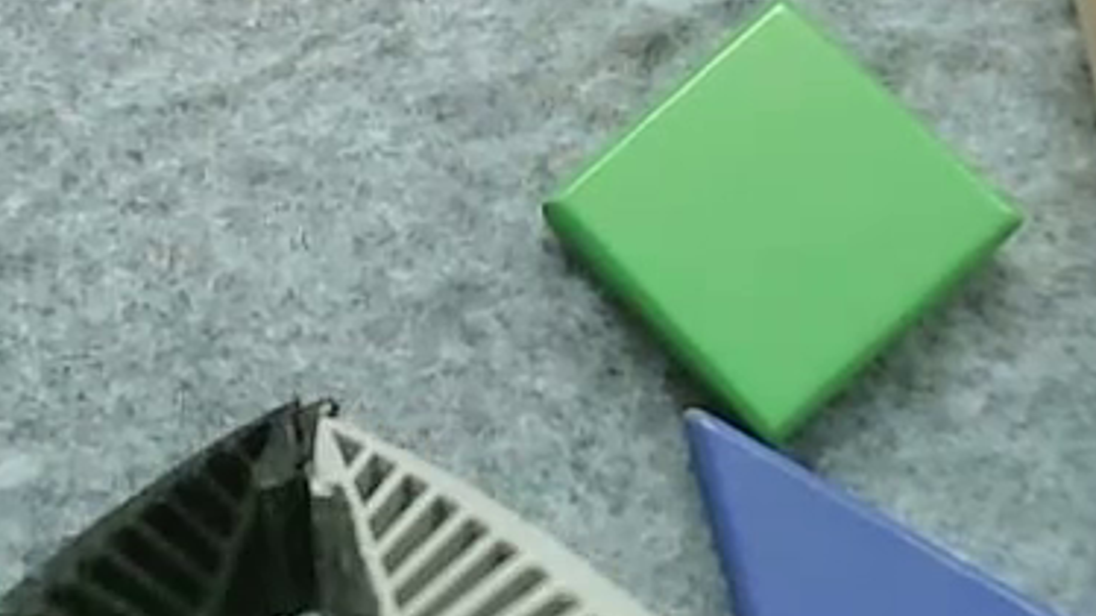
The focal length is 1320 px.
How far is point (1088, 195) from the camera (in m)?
0.14
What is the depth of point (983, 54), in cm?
14.7
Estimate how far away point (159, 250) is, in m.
0.16
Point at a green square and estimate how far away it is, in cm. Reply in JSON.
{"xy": [786, 215], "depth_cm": 13.7}
